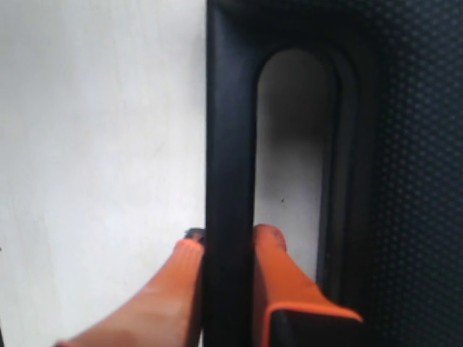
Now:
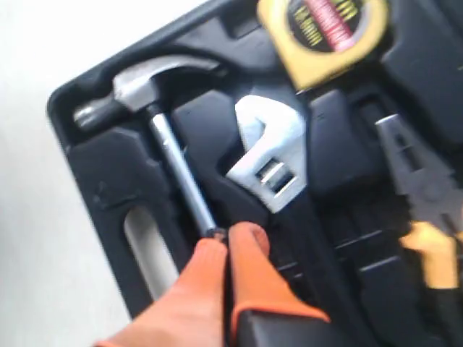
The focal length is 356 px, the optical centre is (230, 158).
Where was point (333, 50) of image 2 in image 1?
out of view
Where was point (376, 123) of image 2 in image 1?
out of view
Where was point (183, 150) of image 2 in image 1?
out of view
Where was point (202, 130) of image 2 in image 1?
out of view
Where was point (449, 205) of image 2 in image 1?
out of view
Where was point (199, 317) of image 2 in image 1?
on the gripper
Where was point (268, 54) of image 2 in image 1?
out of view
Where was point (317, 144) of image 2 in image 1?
out of view
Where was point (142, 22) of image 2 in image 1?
out of view
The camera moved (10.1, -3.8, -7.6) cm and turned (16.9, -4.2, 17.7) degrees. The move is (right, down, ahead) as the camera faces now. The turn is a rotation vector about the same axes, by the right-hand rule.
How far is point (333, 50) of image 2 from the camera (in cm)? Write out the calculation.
Same point in image 1: out of view, so can't triangulate
Depth by eye ~ 18.1 cm
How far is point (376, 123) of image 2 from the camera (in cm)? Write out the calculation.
Same point in image 1: out of view, so can't triangulate
Depth by eye ~ 18.6 cm
